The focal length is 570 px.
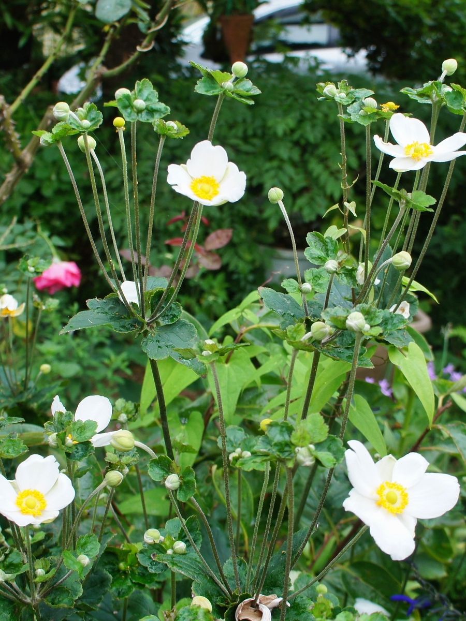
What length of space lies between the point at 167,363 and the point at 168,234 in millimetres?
1331

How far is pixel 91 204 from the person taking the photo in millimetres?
2088

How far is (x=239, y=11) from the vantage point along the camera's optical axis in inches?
91.3

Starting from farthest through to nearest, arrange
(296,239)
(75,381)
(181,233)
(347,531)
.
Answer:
(296,239) > (181,233) > (75,381) > (347,531)

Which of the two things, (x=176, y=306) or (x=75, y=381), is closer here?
(x=176, y=306)

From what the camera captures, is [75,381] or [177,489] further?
[75,381]

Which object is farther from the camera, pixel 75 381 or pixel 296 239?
pixel 296 239

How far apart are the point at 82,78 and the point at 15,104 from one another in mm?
909

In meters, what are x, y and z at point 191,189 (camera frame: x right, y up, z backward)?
(-0.03, 0.09, -0.44)

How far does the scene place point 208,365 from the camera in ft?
1.46

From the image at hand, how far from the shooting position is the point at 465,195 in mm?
2615

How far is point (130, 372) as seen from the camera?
1.50 meters

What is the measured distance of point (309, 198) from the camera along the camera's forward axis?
2.06m

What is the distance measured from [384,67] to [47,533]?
2.68m

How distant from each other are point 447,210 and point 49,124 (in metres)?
2.17

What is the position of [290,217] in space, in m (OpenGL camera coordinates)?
(0.23, 0.37, -2.28)

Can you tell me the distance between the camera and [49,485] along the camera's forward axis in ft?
1.34

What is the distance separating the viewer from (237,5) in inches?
84.5

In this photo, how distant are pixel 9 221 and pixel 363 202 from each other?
4.43 feet

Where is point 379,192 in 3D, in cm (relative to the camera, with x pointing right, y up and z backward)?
(59, 48, -232)

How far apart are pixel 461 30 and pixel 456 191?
0.68 meters

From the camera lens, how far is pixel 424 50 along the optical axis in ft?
8.11

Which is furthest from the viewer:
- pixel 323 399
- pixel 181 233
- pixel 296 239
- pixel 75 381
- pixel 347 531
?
pixel 296 239
